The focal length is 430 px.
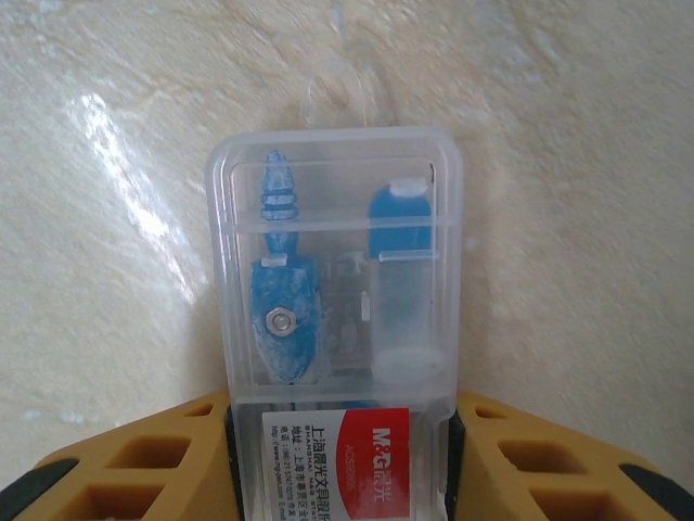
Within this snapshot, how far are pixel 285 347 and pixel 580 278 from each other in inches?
2.53

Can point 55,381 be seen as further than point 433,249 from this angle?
Yes

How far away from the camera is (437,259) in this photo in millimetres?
75

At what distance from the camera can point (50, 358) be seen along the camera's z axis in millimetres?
95

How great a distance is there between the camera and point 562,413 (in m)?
0.10

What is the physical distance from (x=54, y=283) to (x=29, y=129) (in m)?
0.03

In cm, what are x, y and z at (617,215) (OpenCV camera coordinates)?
(5.7, -0.9, 8.8)

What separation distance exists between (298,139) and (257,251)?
0.068 ft

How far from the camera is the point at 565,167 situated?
0.09 meters

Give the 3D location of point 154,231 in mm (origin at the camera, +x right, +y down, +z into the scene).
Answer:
(-39, -5, 88)

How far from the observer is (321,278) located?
77 millimetres

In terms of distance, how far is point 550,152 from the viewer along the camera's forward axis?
85mm

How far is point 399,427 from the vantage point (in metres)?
0.08

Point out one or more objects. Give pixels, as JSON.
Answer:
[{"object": "clear case", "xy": [336, 271]}]

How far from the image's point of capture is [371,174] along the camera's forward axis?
76 mm

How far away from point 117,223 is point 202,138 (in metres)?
0.03
